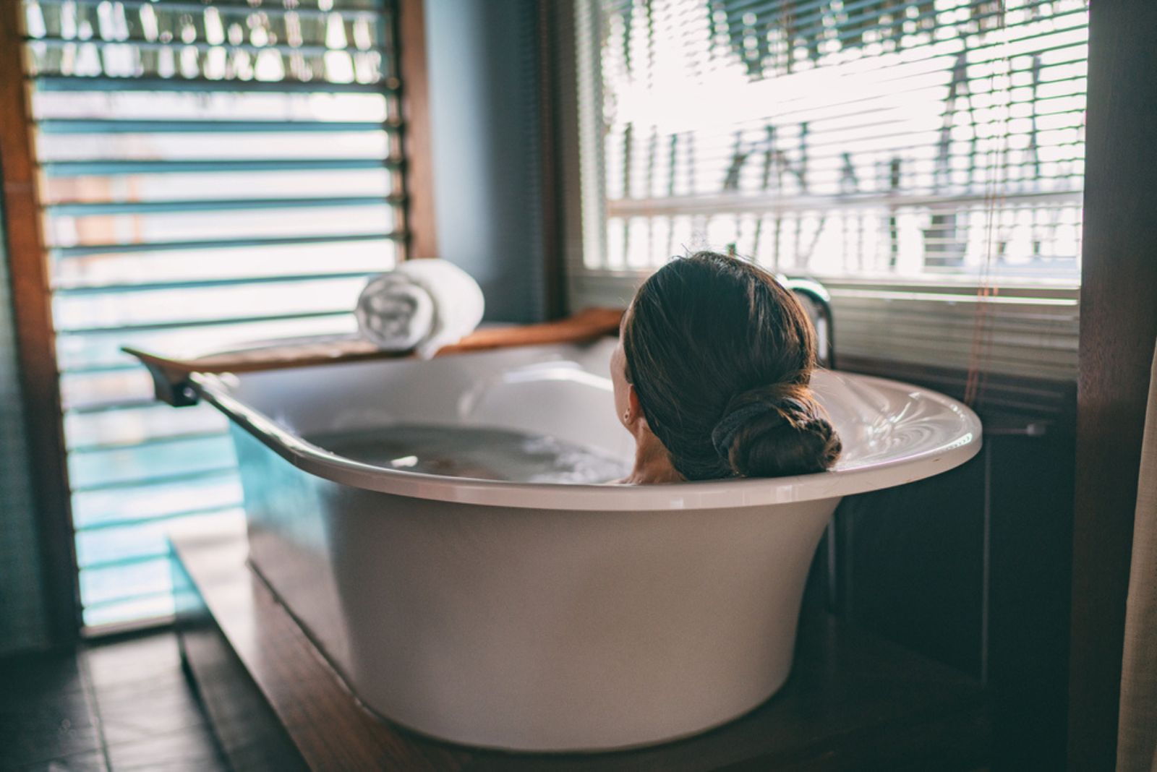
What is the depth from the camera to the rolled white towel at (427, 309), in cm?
253.7
